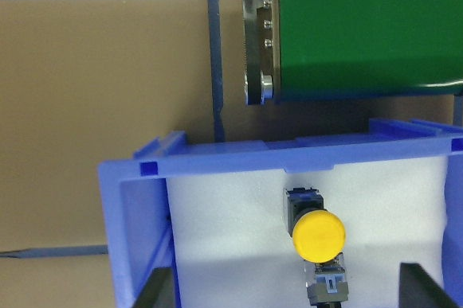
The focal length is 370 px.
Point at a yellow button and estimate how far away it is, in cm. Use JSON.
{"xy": [319, 231], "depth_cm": 26.7}
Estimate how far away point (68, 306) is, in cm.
36.6
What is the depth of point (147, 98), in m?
0.344
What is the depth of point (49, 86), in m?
0.336
